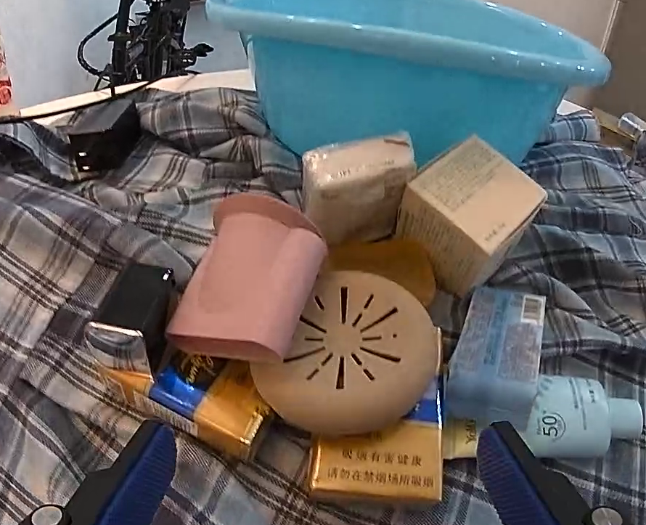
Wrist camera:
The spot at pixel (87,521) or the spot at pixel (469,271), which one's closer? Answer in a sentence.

Of the spot at pixel (87,521) and the spot at pixel (469,271), the one nearer the lens is the spot at pixel (87,521).

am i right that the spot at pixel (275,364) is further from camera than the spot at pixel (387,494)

yes

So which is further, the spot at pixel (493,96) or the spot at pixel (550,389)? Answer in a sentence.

Comparing the spot at pixel (493,96) with the spot at pixel (550,389), the object at greater depth is the spot at pixel (493,96).

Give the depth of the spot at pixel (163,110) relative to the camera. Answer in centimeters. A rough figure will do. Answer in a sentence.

The spot at pixel (163,110) appears at a camera distance of 34 cm.

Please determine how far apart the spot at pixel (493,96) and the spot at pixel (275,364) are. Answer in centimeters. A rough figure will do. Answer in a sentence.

As the crow flies, the spot at pixel (493,96) to the spot at pixel (275,364) is 18 cm.

